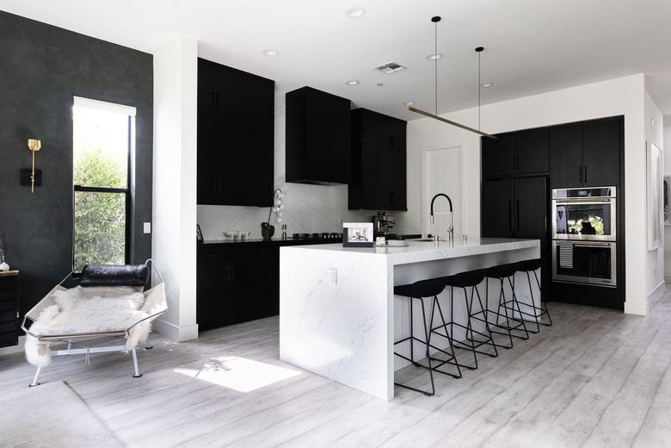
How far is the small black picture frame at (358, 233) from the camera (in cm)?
327.1
